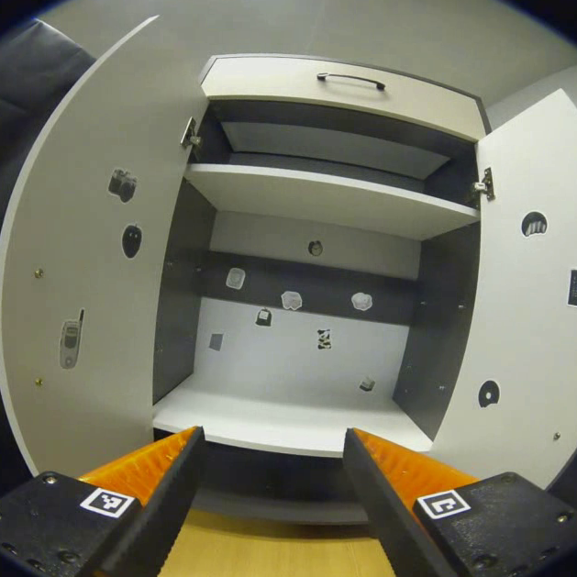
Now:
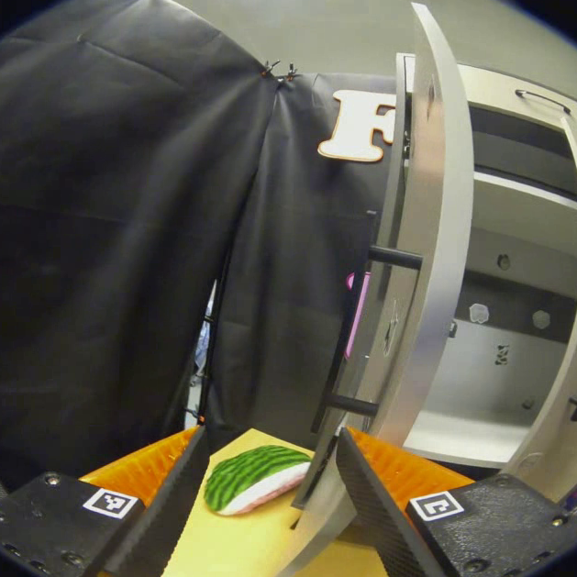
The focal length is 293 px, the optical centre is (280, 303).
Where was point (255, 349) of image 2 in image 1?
hidden
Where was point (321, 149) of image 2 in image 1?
hidden
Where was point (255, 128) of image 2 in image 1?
hidden
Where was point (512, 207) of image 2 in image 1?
[303, 194]
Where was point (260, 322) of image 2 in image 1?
hidden
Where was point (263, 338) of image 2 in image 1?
hidden
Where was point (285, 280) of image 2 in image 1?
hidden
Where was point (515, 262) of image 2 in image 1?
[329, 248]
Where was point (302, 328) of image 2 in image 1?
hidden
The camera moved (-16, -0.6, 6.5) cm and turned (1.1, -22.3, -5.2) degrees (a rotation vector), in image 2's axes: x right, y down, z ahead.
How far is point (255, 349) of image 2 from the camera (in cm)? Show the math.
Match in image 1: hidden, so can't triangulate
Depth ≈ 78.0 cm
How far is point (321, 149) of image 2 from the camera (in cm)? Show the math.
Match in image 1: hidden, so can't triangulate
Depth ≈ 67.9 cm
